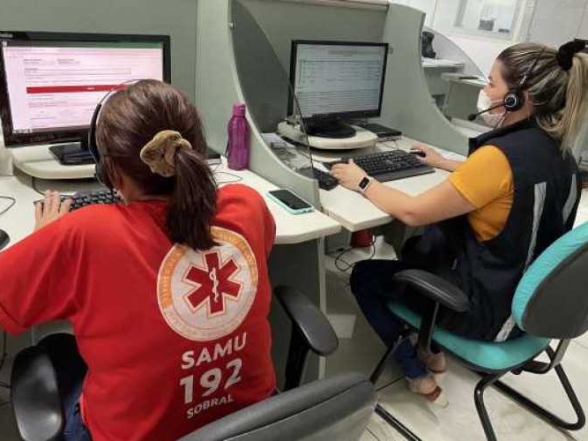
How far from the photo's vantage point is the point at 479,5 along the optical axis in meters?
5.91

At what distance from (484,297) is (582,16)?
475 centimetres

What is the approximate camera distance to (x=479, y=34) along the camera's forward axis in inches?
231

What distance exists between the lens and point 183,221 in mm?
817

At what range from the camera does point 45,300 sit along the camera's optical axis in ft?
2.75

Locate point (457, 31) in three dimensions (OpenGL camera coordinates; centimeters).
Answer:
(195, 225, -610)

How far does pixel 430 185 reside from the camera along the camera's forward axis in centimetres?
188

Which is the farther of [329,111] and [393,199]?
[329,111]

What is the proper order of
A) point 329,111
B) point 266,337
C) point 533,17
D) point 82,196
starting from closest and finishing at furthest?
point 266,337 → point 82,196 → point 329,111 → point 533,17

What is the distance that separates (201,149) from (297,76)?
1.17 meters

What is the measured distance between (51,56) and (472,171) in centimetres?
120

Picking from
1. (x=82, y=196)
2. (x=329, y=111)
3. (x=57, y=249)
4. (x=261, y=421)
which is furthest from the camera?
(x=329, y=111)

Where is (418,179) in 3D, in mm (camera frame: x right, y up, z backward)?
(467, 154, -1925)

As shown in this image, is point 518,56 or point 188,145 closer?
point 188,145

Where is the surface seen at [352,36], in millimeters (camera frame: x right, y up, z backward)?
(257, 813, -2262)

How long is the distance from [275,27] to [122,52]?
72cm

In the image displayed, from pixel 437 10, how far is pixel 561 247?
5827 mm

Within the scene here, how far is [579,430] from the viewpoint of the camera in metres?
1.82

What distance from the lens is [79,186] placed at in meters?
1.54

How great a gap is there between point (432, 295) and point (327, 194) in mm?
503

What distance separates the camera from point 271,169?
1.68 metres

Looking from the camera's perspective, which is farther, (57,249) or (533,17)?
(533,17)

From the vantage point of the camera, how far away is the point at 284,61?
6.87 feet
